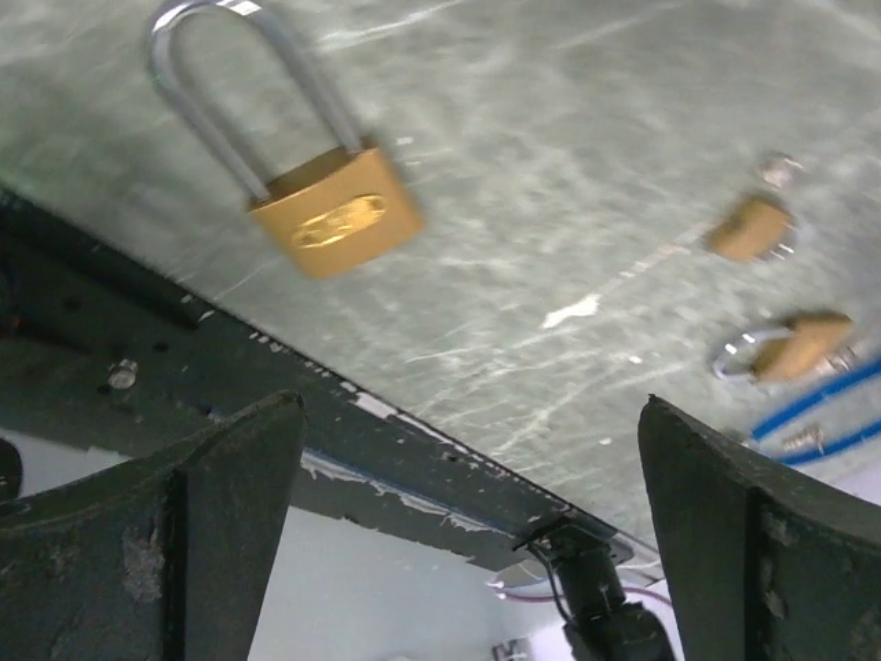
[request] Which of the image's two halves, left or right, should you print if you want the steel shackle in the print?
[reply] left
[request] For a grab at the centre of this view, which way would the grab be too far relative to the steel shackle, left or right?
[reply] right
